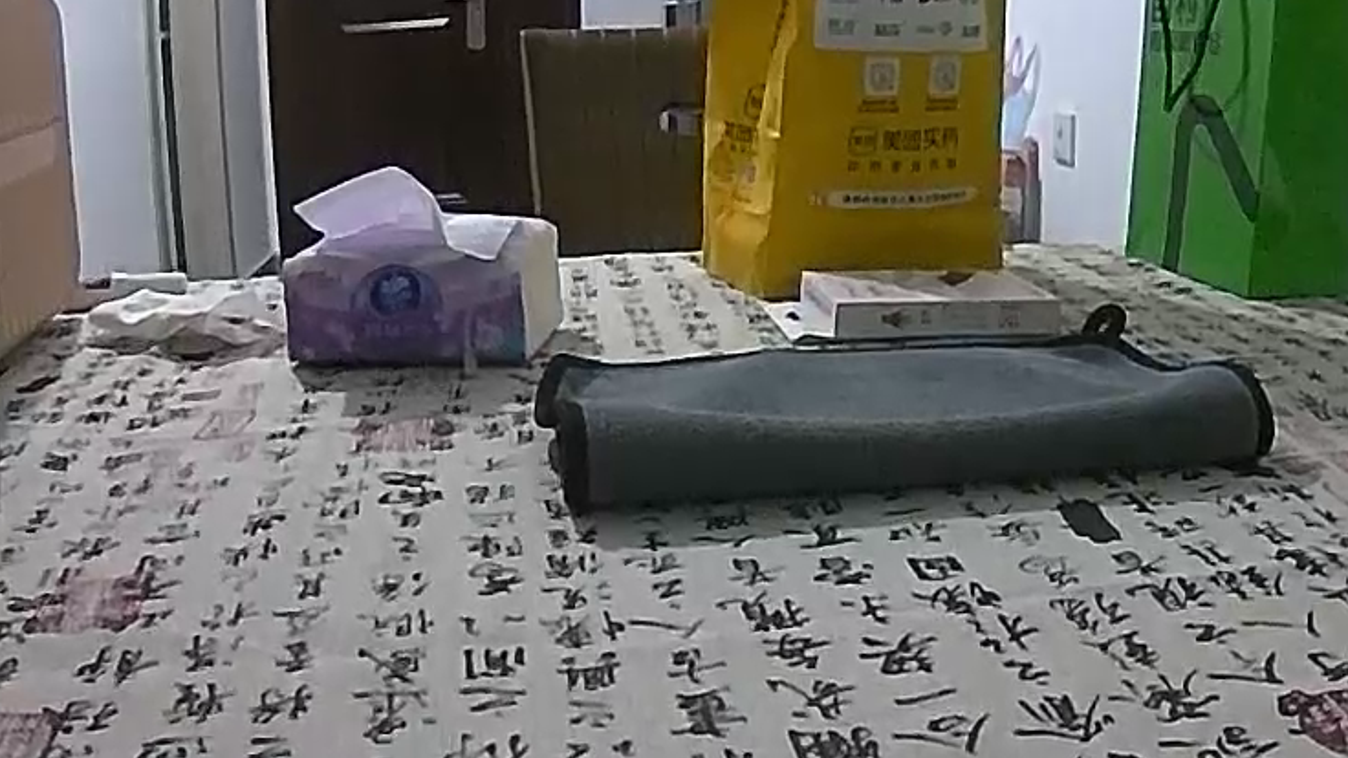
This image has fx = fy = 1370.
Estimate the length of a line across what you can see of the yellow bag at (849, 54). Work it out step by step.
True size ≈ 18.8 cm
Endpoints: (709, 52), (1000, 58)
Size in pixels = √((1000 - 709)² + (58 - 52)²) = 291 px
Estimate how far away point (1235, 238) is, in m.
0.872
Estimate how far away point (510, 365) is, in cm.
69.3
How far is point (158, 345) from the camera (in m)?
0.751
